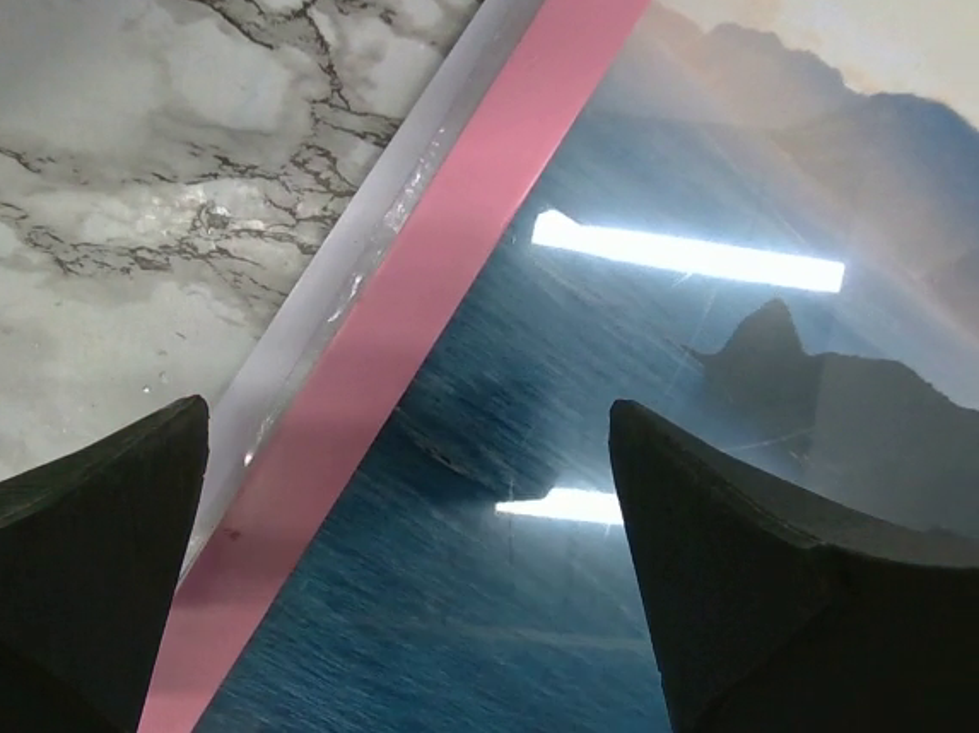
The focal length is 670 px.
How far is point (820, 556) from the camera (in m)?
0.068
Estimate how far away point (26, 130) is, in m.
0.166
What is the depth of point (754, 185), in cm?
18.5
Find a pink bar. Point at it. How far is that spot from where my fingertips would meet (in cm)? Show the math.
Where the fingertips would meet: pixel (407, 416), depth ~ 14.9 cm
Pink bar: pixel (298, 477), depth ~ 15.2 cm
Ahead = object depth - fingertip depth = 15.2 - 14.9 = 0.3 cm
Right of the fingertips ~ -2.5 cm
Down from the fingertips ~ 1.4 cm
Distance = sqrt(ahead**2 + right**2 + down**2) = sqrt(0.3**2 + (-2.5)**2 + 1.4**2) = 2.9 cm
